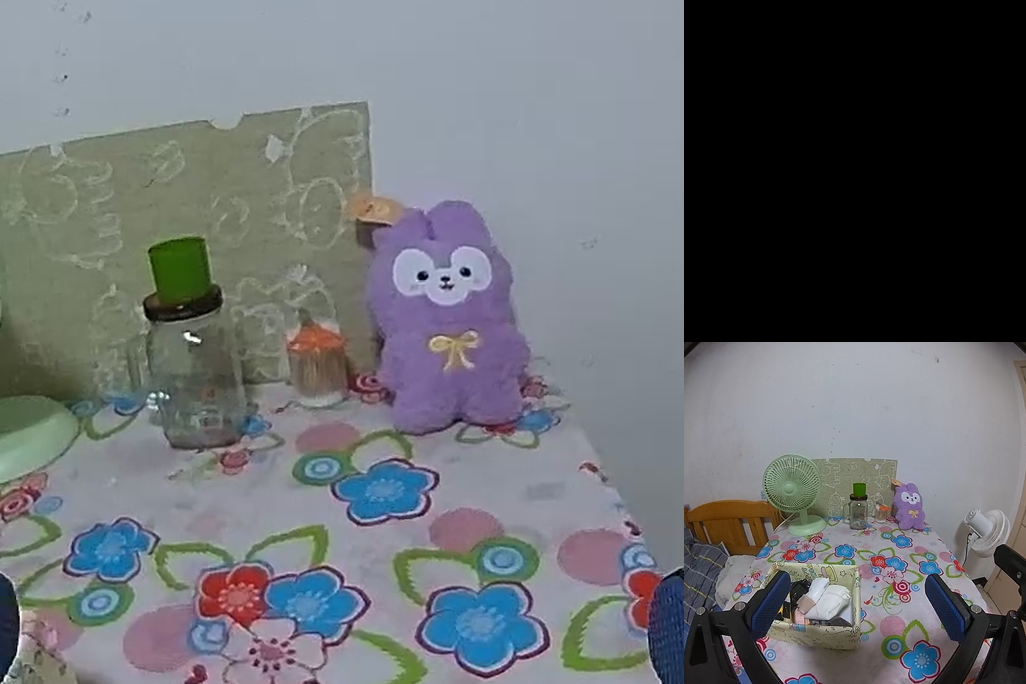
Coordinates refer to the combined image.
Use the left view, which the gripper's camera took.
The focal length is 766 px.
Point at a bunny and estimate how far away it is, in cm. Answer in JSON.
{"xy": [450, 316], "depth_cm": 67.9}
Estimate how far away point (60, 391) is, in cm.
84.6
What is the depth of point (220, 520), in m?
0.591
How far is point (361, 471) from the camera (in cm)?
63.7
